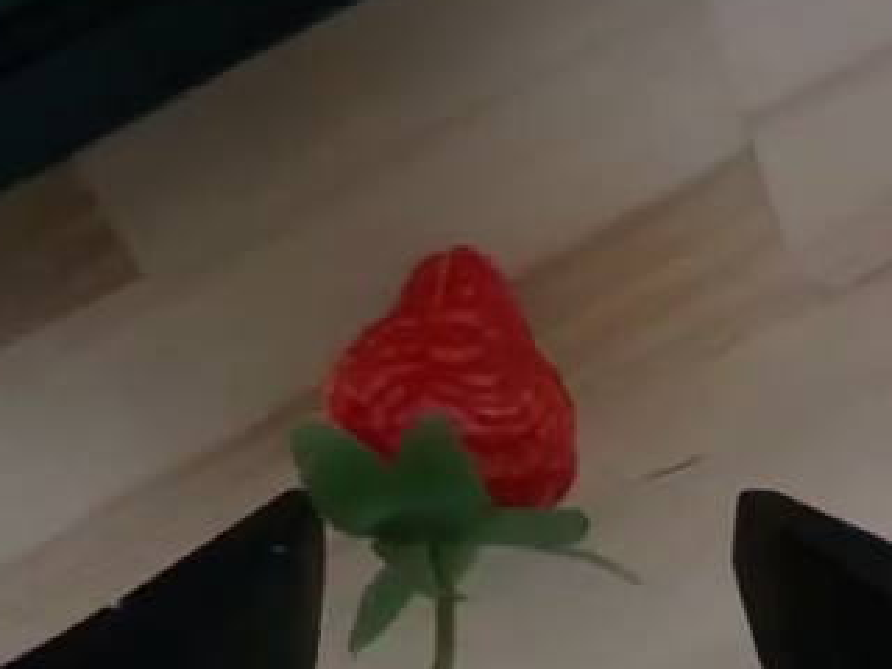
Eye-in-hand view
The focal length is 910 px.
Compute the displacement from the fingertips to the red strawberry near 452,400 in the end-effector frame.
A: left by 1.0 cm, down by 2.1 cm and back by 0.8 cm
B: left by 1.0 cm, up by 2.1 cm and back by 0.8 cm
B
